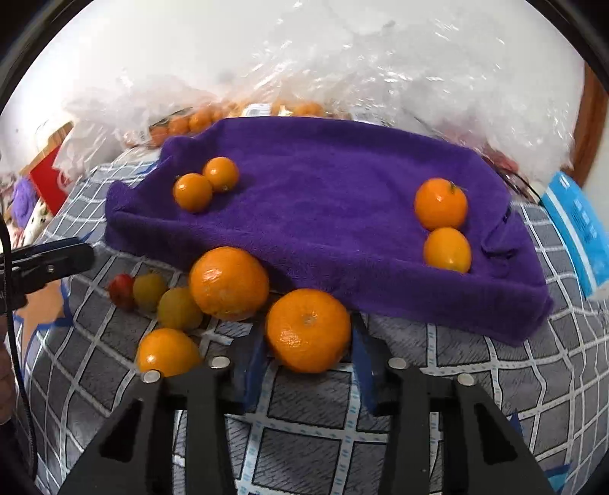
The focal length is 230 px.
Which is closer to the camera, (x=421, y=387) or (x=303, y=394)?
(x=421, y=387)

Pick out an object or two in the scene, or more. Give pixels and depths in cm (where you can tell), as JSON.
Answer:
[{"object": "grey checked bedspread", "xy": [517, 387]}, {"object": "glossy round orange mandarin", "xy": [308, 329], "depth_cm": 9.6}, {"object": "rumpled purple fleece towel", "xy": [324, 213], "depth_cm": 17.9}, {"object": "small red fruit", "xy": [122, 289], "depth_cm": 11.9}]

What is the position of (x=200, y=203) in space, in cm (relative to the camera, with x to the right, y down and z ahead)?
(-8.8, -4.5, 17.3)

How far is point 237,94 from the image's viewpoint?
30.1 centimetres

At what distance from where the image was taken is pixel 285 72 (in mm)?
268

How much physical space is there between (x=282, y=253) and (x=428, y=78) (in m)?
0.265

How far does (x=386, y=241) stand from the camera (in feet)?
0.522

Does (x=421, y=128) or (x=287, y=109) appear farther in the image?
(x=287, y=109)

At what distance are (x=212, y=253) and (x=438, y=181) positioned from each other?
160 millimetres

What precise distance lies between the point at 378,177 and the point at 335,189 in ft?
0.162

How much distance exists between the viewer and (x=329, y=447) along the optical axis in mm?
83

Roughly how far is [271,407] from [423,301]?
0.094 metres

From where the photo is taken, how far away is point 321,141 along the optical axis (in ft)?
0.821

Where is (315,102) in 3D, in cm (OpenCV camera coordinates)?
(1.0, -23.6, 29.7)

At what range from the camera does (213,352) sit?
11.4 cm

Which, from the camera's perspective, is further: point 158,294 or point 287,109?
point 287,109

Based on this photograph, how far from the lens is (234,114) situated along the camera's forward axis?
1.051 feet

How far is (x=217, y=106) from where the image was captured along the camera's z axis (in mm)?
343
